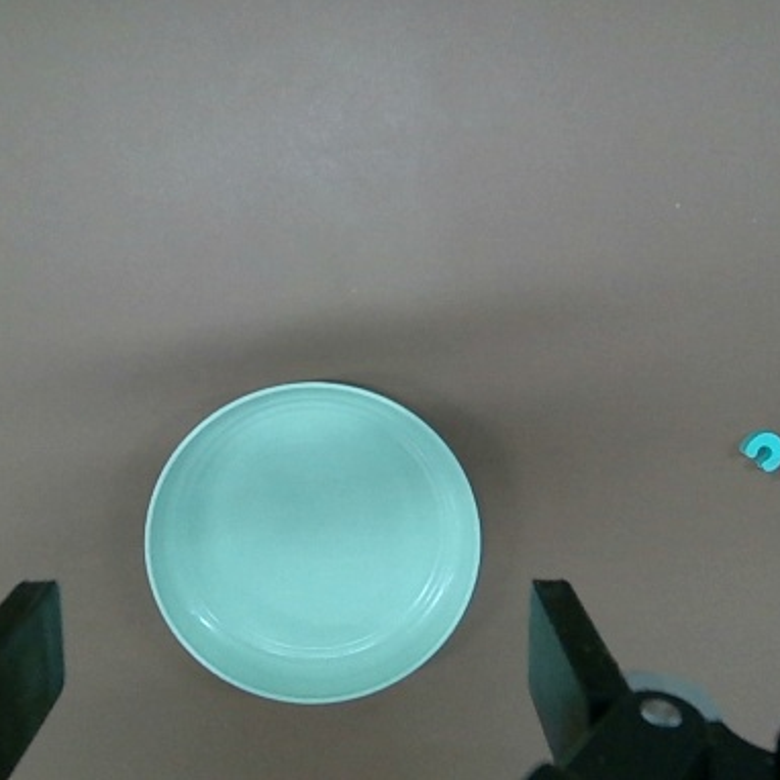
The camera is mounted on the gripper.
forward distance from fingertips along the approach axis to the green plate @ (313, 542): 31.3 centimeters
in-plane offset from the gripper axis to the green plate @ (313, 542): left 1.1 centimeters / down 11.5 centimeters
